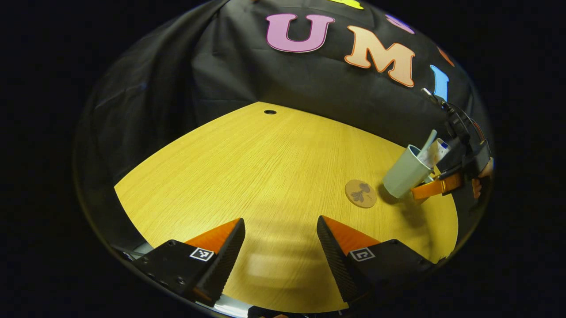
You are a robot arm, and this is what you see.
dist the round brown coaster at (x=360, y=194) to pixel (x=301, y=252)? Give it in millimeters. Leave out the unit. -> 187
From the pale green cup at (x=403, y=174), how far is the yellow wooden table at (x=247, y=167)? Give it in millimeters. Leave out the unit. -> 322
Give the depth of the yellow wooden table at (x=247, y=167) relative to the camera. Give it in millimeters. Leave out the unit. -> 285
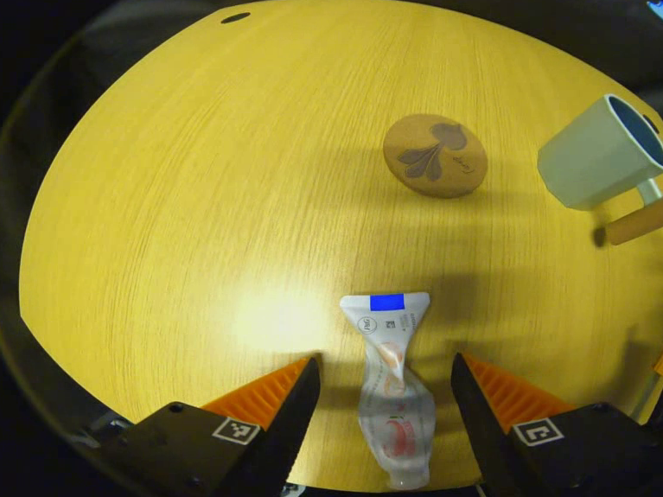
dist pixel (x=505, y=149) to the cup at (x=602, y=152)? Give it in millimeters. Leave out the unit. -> 93
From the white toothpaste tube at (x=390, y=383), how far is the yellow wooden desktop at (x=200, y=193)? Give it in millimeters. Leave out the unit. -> 189
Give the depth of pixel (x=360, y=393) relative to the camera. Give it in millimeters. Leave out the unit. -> 150
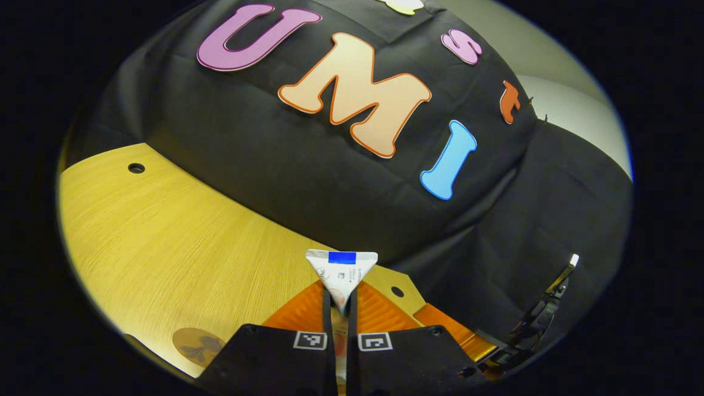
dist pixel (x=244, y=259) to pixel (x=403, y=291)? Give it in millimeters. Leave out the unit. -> 481
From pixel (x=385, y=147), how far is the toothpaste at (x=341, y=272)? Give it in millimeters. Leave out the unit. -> 444
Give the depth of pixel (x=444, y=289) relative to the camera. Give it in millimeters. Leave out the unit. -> 697
